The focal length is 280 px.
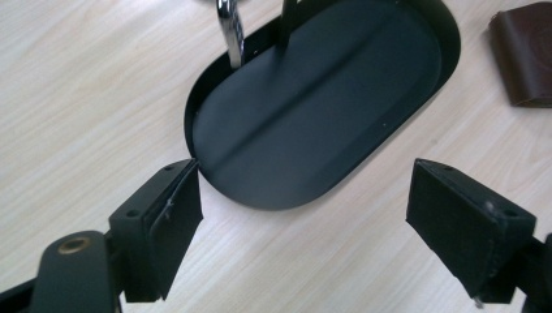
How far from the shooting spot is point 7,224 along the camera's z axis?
0.235m

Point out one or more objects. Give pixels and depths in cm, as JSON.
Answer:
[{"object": "black oval metal tray", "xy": [326, 98], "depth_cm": 28.1}]

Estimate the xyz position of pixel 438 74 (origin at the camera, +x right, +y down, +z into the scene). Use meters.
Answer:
(0.172, -0.087, 0.298)

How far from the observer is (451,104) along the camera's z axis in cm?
29.0

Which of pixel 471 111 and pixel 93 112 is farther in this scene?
pixel 471 111

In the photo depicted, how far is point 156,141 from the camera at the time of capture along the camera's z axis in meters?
0.260

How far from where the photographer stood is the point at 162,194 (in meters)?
0.074

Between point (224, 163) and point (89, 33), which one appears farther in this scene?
point (89, 33)

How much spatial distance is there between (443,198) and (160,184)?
0.080 m

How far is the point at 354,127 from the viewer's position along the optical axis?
0.276 m

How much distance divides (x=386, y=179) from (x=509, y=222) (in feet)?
0.691

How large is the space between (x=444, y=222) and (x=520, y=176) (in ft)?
0.896

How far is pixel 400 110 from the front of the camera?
0.932 ft

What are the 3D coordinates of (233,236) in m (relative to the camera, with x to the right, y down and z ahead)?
(-0.037, 0.069, 0.243)

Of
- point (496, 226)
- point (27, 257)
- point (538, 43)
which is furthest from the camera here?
point (538, 43)

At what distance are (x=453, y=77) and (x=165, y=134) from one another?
0.301 m

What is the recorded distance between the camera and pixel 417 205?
9.3cm

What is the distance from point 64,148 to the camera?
253 millimetres
